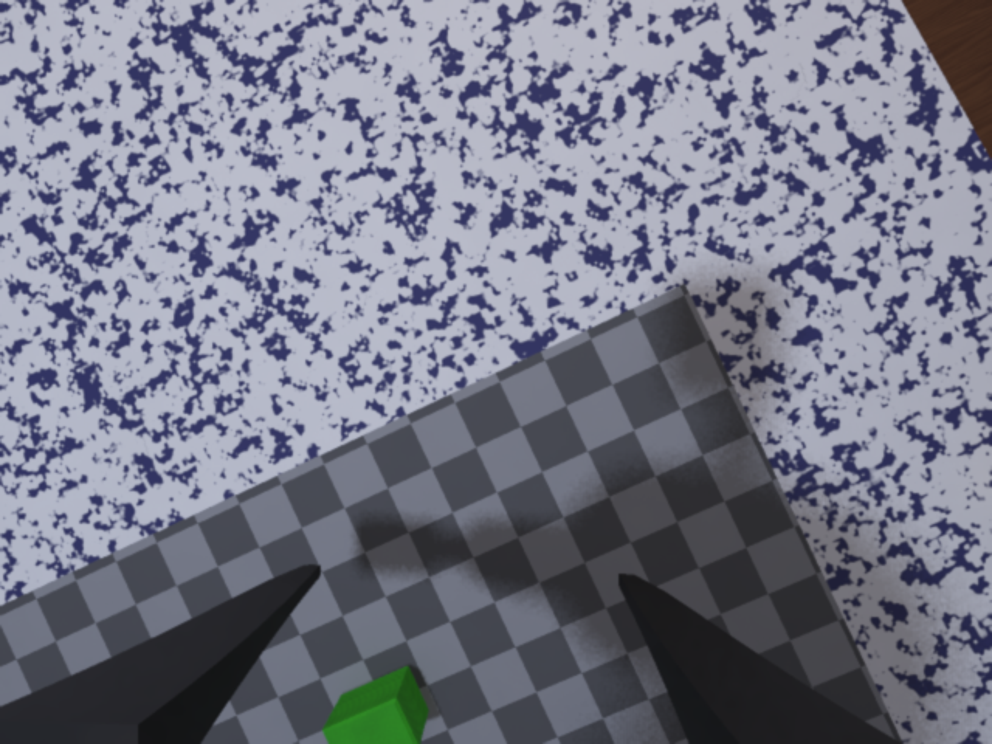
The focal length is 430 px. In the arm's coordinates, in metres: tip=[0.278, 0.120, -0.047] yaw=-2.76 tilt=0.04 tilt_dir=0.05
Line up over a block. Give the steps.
Block: pixel (380, 712)
Where the gripper would land: (478, 535)
Error right in the picture ≈ -0.037 m
Error up in the picture ≈ -0.065 m
Picture right, in the arm's axes = (cos(yaw), sin(yaw)) = (cos(-2.76), sin(-2.76)) = (-0.928, -0.372)
Picture up, in the arm's axes = (-sin(yaw), cos(yaw)) = (0.372, -0.928)
Move = error right * picture right + error up * picture up = -0.037 * (-0.928, -0.372) + (-0.065) * (0.372, -0.928) = (0.010, 0.074) m
Target = tip + move = (0.278, 0.120) + (0.010, 0.074) = (0.288, 0.194) m
Length of the move = sqrt(0.010^2 + 0.074^2) = 0.075 m
Already lined up (within 0.02 m)? 0.075 >= 0.02, so no
